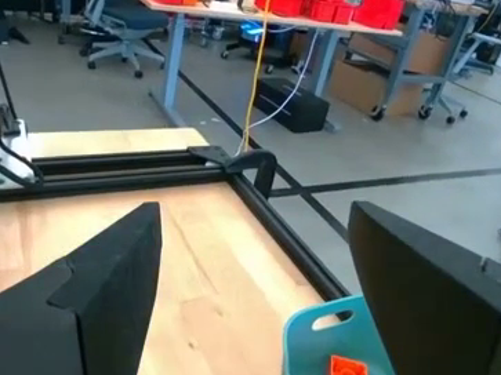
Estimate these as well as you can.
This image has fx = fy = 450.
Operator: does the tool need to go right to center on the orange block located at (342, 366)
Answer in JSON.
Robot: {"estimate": true}
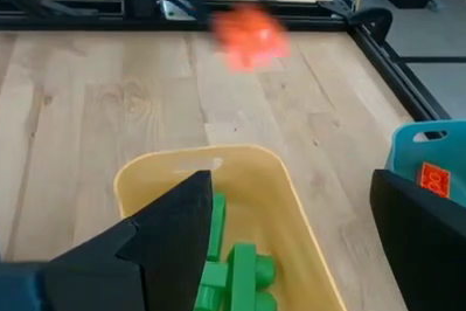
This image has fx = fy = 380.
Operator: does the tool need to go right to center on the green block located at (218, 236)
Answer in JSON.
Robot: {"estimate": false}
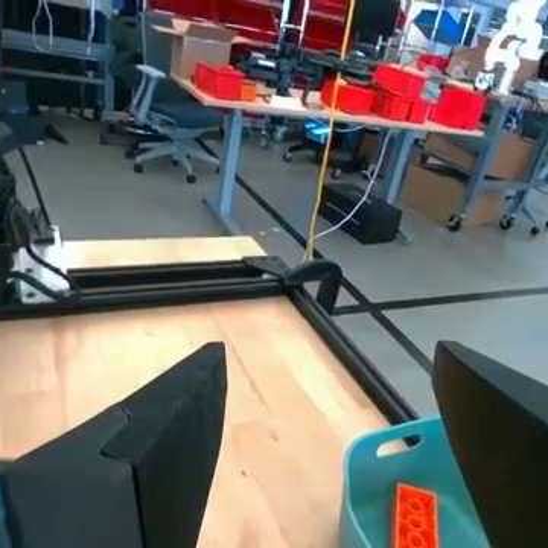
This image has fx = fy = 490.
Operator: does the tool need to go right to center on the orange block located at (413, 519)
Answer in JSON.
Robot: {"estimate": true}
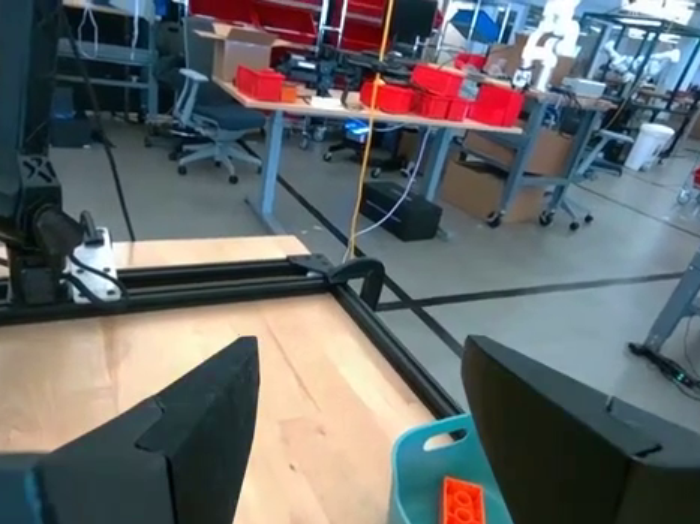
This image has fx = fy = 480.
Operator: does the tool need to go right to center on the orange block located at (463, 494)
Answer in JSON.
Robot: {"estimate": true}
